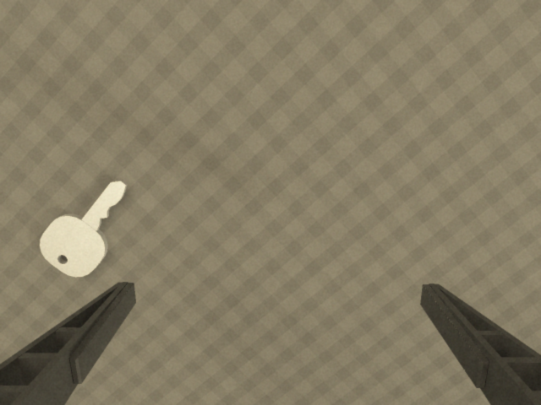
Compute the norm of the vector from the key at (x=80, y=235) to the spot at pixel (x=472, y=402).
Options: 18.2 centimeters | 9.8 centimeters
18.2 centimeters
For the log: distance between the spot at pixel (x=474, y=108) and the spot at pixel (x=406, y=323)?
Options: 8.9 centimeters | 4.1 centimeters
8.9 centimeters
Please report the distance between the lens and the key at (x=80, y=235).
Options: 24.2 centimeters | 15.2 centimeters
15.2 centimeters
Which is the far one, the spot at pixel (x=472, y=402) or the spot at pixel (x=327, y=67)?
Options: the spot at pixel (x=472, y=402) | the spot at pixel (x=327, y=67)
the spot at pixel (x=472, y=402)
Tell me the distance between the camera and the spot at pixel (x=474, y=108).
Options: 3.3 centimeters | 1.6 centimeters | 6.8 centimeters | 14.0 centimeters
14.0 centimeters
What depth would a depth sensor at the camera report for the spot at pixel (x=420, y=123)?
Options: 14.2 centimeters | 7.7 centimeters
14.2 centimeters
